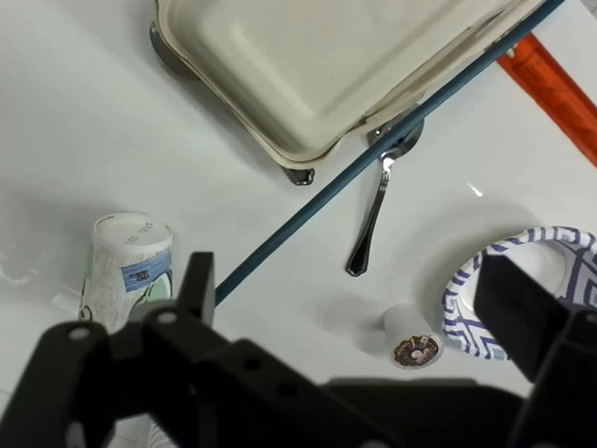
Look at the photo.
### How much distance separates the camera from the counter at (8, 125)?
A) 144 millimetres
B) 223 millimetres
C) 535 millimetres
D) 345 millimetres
D)

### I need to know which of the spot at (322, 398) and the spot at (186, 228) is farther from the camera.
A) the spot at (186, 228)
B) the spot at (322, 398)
A)

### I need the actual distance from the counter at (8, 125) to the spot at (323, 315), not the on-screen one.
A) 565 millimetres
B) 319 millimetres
B)

